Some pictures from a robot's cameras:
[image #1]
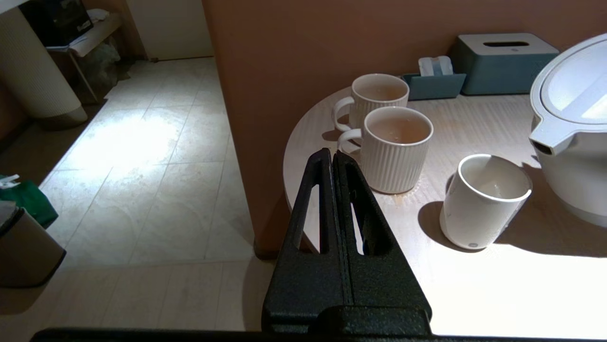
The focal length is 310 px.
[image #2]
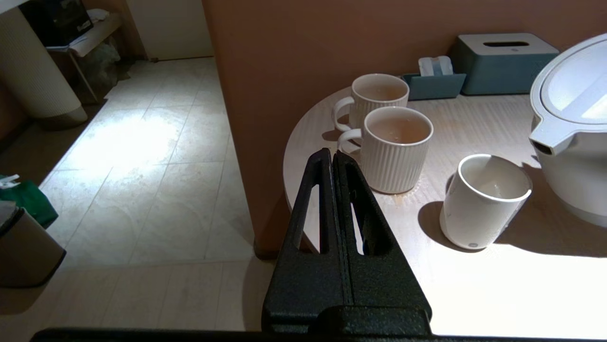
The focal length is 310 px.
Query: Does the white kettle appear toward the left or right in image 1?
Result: right
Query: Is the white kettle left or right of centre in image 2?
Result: right
